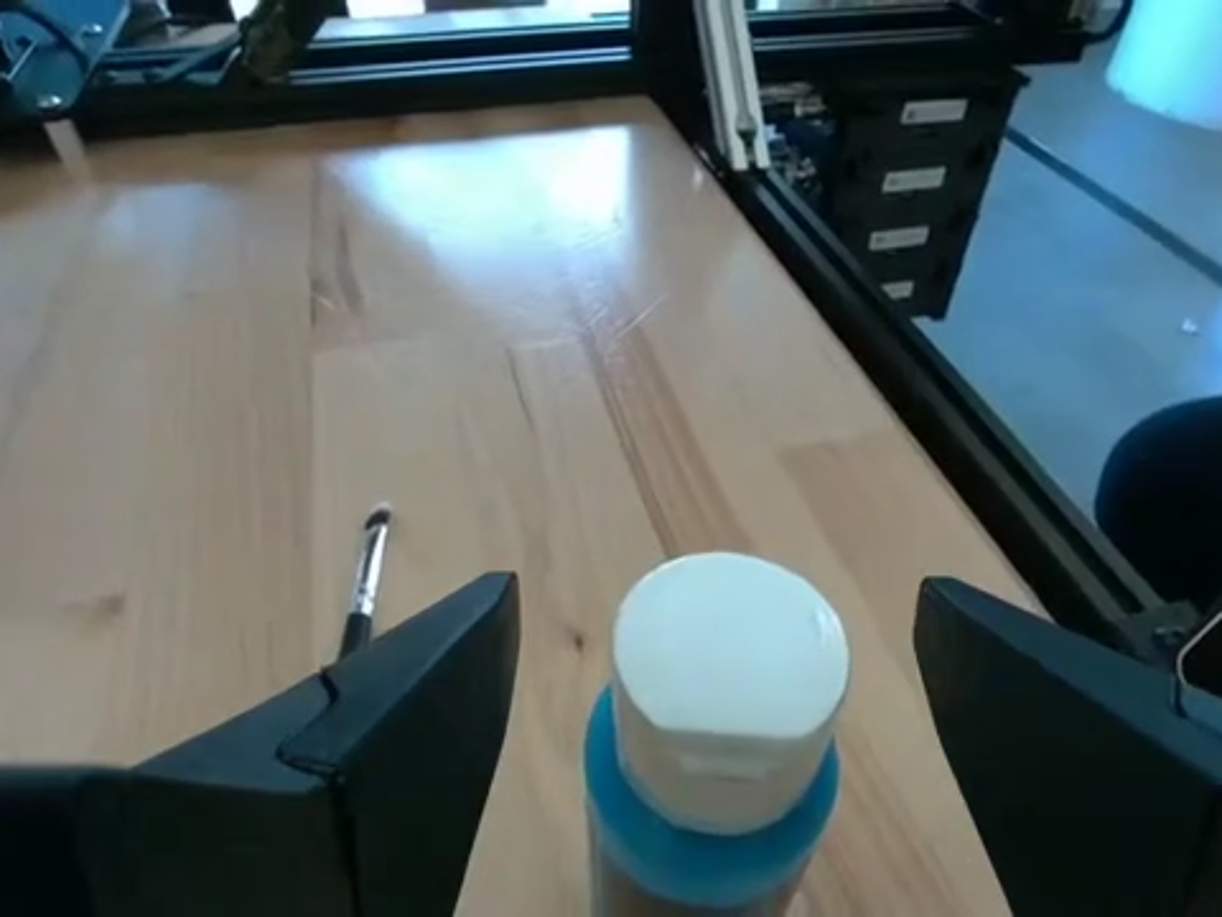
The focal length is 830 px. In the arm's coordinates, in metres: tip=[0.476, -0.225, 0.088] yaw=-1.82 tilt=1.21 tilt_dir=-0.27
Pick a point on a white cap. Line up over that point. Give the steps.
White cap: at (729, 638)
Spot straight below the gripper: (715, 610)
Gap right in the image ≈ -0.001 m
Gap up in the image ≈ -0.014 m
Image right, in the arm's axes = (cos(yaw), sin(yaw)) = (cos(-1.82), sin(-1.82)) = (-0.247, -0.969)
Image up, in the arm's axes = (-sin(yaw), cos(yaw)) = (0.969, -0.247)
Move = gap right × image right + gap up × image up = -0.001 × (-0.247, -0.969) + (-0.014) × (0.969, -0.247) = (-0.013, 0.004) m
New position = tip + move = (0.476, -0.225) + (-0.013, 0.004) = (0.463, -0.221) m
Length of the move = √((-0.013)² + 0.004²) = 0.014 m
Lined up before moving (within 0.02 m)? 0.014 < 0.02, so yes
